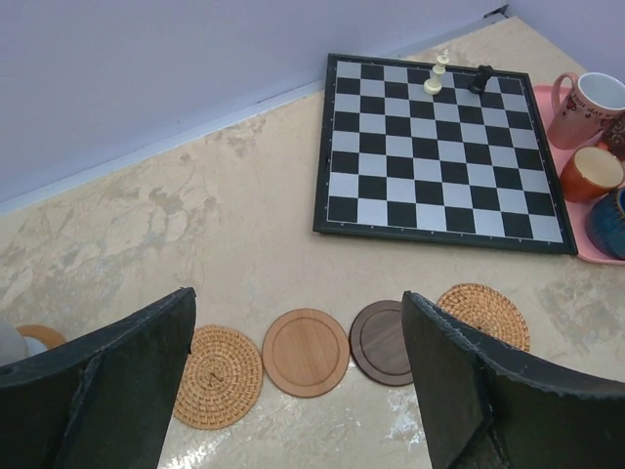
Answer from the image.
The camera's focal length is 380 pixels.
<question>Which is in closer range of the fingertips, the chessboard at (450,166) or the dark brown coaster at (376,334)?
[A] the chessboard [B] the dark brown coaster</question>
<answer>B</answer>
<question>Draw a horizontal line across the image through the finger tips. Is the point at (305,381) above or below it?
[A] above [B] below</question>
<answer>B</answer>
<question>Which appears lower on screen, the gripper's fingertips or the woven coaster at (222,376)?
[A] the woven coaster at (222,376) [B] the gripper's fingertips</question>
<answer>A</answer>
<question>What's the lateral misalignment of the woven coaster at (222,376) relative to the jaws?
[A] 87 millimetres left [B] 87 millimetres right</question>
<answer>A</answer>
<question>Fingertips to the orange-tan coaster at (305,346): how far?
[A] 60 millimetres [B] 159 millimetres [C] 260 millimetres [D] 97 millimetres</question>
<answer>C</answer>
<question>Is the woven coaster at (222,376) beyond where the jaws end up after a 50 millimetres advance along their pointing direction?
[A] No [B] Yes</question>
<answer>B</answer>
